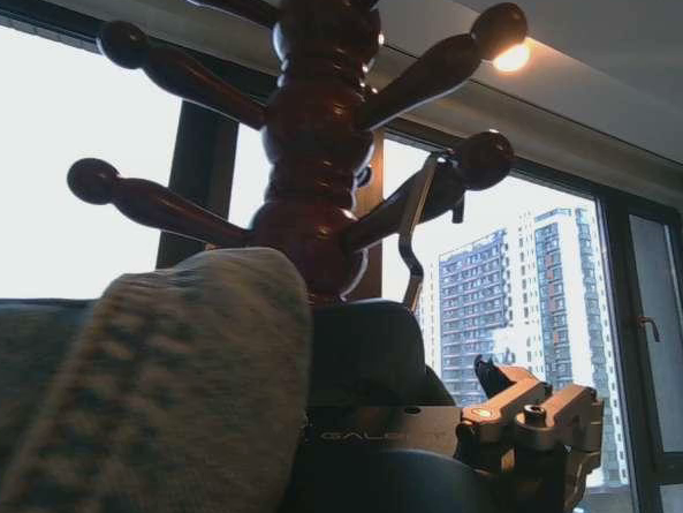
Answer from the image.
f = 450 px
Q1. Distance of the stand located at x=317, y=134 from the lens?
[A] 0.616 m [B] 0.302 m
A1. B

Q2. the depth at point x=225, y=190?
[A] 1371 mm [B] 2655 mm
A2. A

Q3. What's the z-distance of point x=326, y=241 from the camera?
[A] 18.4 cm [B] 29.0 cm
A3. B

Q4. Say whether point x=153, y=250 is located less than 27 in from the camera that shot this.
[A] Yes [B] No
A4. B

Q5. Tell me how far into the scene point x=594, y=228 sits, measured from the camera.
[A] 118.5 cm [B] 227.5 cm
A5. B

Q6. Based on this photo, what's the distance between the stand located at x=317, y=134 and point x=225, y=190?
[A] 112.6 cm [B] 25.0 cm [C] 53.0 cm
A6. A

